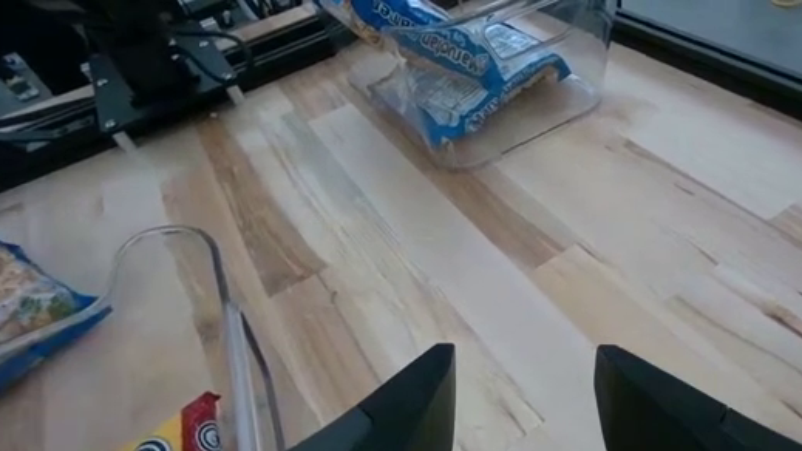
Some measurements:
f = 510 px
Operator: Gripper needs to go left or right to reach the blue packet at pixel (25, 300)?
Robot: left
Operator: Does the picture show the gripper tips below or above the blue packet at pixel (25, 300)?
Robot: below
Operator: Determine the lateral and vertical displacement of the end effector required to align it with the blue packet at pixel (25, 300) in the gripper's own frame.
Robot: left 277 mm, down 56 mm
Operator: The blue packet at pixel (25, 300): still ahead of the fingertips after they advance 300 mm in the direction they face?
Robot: no
